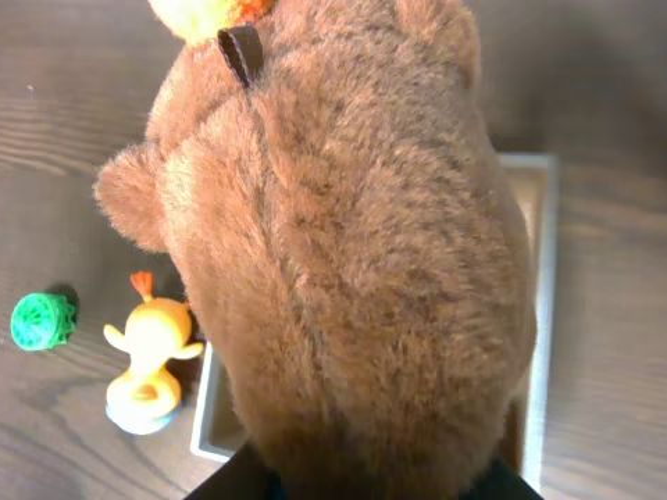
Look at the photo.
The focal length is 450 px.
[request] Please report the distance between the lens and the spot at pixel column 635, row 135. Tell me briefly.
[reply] It's about 30.0 centimeters away.
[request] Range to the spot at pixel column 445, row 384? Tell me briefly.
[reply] Close to 6.4 centimeters.
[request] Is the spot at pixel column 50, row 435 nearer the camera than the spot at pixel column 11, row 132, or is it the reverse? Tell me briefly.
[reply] The spot at pixel column 50, row 435 is closer.
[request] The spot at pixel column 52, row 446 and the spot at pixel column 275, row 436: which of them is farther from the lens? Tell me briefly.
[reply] The spot at pixel column 52, row 446 is the farther one.
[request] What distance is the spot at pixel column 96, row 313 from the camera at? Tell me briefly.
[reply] Estimated at 43.4 centimeters.
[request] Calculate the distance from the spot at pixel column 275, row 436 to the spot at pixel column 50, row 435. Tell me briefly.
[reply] Approximately 46.4 centimeters.
